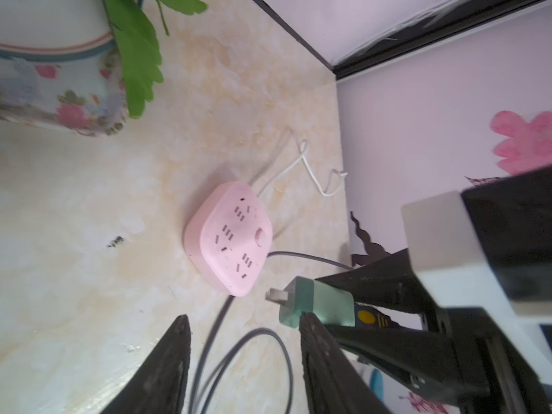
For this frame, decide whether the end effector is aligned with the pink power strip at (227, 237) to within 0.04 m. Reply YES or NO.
NO
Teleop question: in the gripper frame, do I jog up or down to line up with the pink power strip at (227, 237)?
down
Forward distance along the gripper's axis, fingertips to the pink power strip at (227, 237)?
13.0 cm
